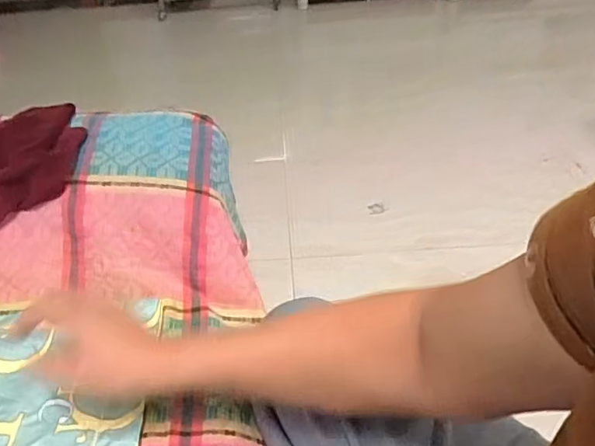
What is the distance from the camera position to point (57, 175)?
0.664 meters

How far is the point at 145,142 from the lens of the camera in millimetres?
707

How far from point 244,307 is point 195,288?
65mm

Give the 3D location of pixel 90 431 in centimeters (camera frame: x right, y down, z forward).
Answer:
(-19.4, 19.6, 49.1)

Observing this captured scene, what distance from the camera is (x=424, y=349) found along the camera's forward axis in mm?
381

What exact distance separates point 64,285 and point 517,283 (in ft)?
1.756

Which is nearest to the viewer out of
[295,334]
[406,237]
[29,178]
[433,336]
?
[433,336]

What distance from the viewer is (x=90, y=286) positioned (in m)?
0.650

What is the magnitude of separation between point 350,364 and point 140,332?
0.618 feet

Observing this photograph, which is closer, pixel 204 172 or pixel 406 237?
pixel 204 172

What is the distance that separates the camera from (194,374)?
16.86 inches

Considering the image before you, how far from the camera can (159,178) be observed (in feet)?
2.252

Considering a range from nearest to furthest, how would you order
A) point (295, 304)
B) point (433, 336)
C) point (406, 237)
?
point (433, 336) < point (295, 304) < point (406, 237)

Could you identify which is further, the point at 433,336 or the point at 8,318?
the point at 8,318

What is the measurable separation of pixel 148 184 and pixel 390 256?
0.823 metres

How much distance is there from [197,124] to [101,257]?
235mm

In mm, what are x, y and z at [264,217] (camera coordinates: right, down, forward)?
(-88, -13, 1398)

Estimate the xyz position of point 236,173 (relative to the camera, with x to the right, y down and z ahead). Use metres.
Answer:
(-0.162, -0.131, 1.411)

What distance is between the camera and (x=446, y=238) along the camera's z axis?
4.617ft

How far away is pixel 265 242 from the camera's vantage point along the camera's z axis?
1406 millimetres

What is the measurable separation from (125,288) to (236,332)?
261 mm

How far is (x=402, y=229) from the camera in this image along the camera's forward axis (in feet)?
4.538

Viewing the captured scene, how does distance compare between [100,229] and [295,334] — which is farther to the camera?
[100,229]
